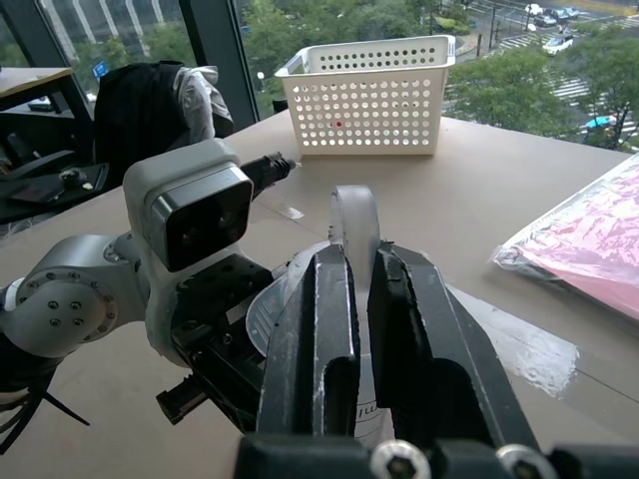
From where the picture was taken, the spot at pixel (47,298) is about 226mm away.
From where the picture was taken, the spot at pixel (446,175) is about 531mm away.
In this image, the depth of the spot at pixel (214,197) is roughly 161mm.
